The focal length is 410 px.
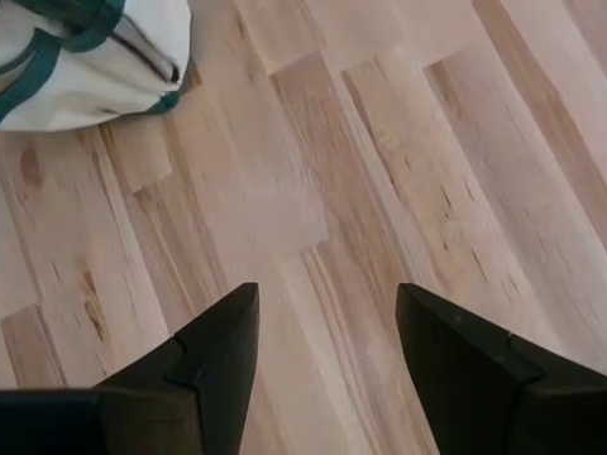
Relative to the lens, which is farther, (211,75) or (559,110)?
(211,75)

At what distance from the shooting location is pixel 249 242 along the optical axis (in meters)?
0.275

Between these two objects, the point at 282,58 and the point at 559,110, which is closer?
the point at 559,110

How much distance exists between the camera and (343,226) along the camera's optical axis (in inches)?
10.34

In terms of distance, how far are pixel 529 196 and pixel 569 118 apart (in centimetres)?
5.1

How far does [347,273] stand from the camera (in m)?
0.260

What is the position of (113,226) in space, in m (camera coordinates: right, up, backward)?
(-0.139, 0.000, -0.296)

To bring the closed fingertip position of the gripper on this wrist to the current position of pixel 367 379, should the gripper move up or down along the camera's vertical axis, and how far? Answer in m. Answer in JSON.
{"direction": "down", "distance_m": 0.075}

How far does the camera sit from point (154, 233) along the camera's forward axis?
11.39 inches

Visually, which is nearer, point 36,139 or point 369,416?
point 369,416

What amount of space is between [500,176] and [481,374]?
20.6cm

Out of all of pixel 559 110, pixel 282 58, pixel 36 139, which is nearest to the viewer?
pixel 559 110

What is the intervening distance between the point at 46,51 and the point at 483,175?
255mm

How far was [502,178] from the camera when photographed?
0.806 feet

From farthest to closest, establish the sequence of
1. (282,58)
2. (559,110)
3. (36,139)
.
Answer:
(36,139), (282,58), (559,110)

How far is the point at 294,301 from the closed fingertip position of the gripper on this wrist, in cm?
15.9

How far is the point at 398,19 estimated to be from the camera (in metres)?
0.266

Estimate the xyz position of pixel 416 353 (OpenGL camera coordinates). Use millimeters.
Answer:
(26, -28, -93)

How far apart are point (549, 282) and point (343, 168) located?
0.452ft

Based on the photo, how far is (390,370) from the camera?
0.250 metres

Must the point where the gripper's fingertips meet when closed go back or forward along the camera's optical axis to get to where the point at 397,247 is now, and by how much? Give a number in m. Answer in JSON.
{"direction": "forward", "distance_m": 0.146}

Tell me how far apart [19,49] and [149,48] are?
6.7cm

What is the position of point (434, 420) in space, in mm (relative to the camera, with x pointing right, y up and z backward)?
(27, -40, -85)

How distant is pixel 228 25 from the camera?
0.954ft

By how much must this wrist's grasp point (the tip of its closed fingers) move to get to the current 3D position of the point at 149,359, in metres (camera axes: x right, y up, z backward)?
(-0.034, -0.002, 0.044)

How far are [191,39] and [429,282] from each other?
0.774ft

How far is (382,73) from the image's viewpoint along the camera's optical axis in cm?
26.5
